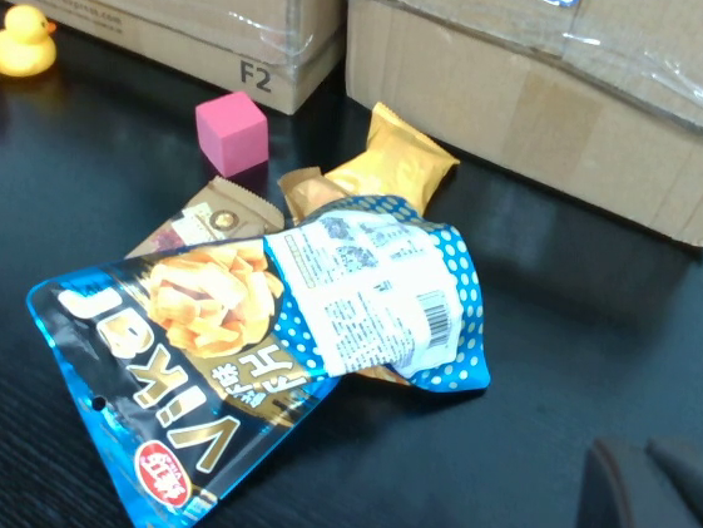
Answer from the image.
[INFO] viewer distance to the spot at (261, 473) (cm): 40.3
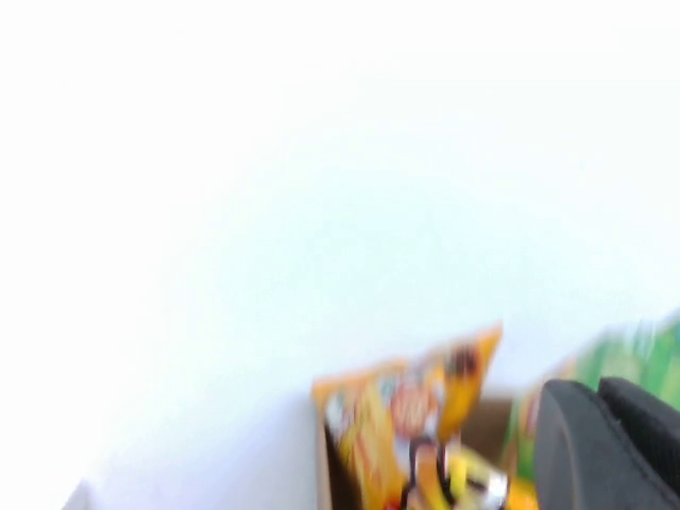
[INFO] viewer distance to the orange bag seen at (409, 415) (cm): 46.1
